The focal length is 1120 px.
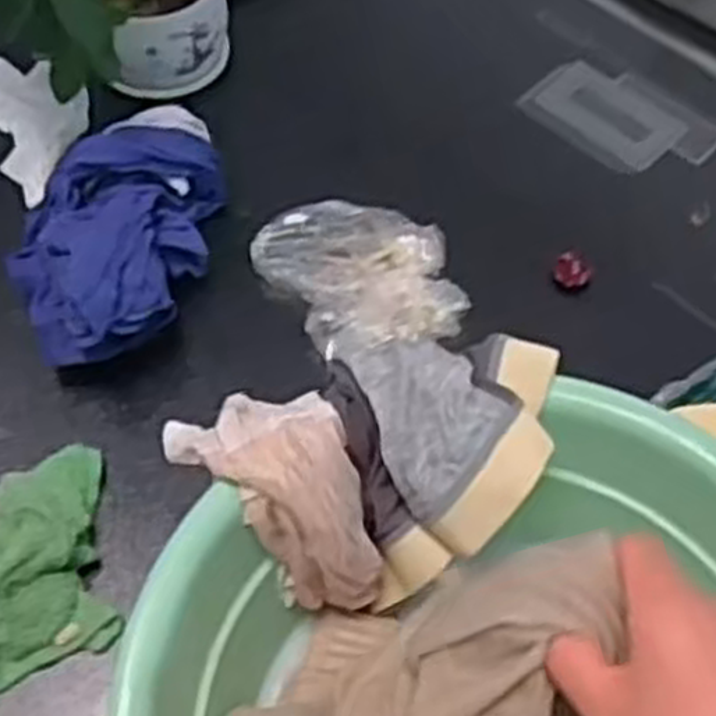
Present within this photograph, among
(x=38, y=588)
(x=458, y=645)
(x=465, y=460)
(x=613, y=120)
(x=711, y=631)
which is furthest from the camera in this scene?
(x=613, y=120)

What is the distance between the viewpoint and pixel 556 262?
0.768 meters

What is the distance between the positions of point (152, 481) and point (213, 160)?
8.79 inches

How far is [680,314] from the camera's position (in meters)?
0.760

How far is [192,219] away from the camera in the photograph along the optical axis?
29.76 inches

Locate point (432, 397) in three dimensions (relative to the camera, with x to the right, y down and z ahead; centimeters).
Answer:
(3.7, 2.0, 55.0)

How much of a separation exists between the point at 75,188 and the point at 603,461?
1.231ft

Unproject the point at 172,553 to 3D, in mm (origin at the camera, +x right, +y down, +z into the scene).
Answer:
(-89, 94, 534)

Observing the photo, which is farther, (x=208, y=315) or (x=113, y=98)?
(x=113, y=98)

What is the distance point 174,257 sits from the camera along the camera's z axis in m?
0.748

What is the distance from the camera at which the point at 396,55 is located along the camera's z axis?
89.0cm

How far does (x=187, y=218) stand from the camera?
743 mm

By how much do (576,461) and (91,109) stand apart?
473 millimetres

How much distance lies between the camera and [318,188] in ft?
2.727

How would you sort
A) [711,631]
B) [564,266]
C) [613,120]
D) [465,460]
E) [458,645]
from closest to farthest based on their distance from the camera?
[711,631]
[458,645]
[465,460]
[564,266]
[613,120]

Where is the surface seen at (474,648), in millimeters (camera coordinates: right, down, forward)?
(44, 109, 413)

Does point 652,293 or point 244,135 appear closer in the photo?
point 652,293

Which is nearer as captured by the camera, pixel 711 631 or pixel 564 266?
pixel 711 631

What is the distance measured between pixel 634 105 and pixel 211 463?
0.472 metres

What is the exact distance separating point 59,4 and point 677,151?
438 millimetres

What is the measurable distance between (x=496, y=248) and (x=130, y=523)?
0.313 meters

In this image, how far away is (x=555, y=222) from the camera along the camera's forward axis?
31.41 inches

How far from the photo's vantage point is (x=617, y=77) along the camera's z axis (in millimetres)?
856
